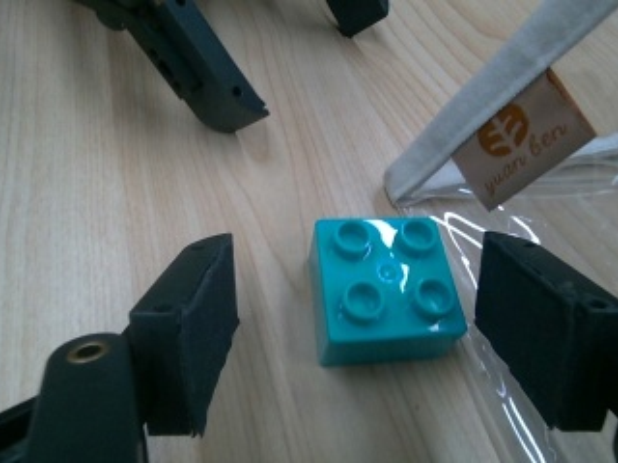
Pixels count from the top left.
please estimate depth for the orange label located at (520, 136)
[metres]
0.096m.
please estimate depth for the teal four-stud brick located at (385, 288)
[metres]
0.096m.
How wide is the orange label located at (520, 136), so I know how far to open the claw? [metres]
0.017m.
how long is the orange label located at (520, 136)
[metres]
0.030m.
